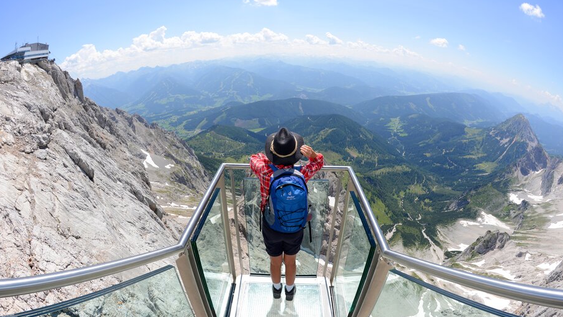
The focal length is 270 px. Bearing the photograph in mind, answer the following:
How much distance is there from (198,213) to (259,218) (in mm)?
1824

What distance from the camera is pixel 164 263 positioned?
1445cm

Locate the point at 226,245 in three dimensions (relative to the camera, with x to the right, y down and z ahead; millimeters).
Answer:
(-1042, 1635, 5115)

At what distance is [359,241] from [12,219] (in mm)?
13214

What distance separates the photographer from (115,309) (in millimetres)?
2408

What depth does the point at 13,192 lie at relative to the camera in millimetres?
12074

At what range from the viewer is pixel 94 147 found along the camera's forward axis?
101 feet

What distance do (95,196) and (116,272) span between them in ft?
66.4

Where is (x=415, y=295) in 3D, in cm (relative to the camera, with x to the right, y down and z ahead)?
(129, 131, 262)

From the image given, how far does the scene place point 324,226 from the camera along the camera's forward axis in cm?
597

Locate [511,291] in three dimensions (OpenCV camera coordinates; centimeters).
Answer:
(158, 91, 188)

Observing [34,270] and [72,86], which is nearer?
[34,270]

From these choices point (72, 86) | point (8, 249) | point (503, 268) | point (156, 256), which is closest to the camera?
point (156, 256)

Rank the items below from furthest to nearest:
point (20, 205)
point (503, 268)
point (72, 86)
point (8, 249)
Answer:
point (503, 268)
point (72, 86)
point (20, 205)
point (8, 249)

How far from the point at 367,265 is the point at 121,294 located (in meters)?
2.58

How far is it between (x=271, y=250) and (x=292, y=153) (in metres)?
1.69

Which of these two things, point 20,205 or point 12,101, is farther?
point 12,101

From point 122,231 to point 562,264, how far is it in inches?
2492

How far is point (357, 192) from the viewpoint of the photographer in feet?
12.8

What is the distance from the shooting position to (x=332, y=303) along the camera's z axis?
521cm

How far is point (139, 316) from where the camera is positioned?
2.61m

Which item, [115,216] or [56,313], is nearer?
[56,313]

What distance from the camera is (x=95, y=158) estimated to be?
89.3ft
